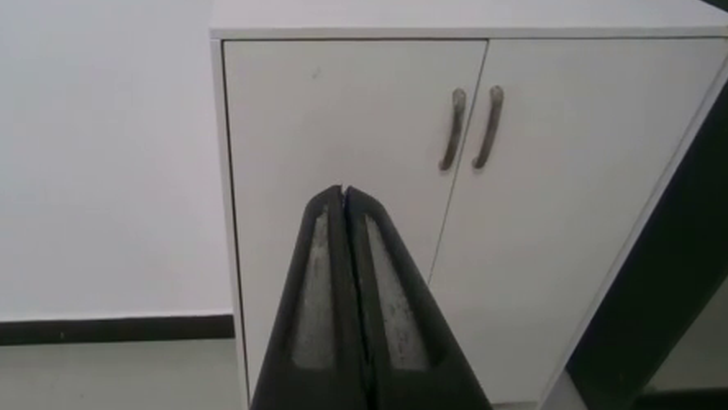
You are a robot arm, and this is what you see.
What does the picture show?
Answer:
A closed black gripper points toward a white two-door cabinet standing against a pale wall.
What depth does the camera see the cabinet near (318, 107) at? Roughly is fine. Say it as you would aloud.
Answer:
forty-six centimetres
For the log: distance between the cabinet near (318, 107) and the point at (650, 358)? Roughly is fine. Say it as you would aloud.
Answer:
sixty-four centimetres
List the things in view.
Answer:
In view are a white cabinet with two curved handles, a black gripper, a pale wall with a dark baseboard, a light floor, and a dark area on the right.
Compute the depth of the point at (650, 358) in camera coordinates. Roughly is fine. Say it as you would aloud.
Answer:
eighty-one centimetres
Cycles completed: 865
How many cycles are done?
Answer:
865 cycles have been completed.
For this image, is the handles near (456, 127) less than 30 centimetres away from the camera? Return a boolean.
Answer:
false
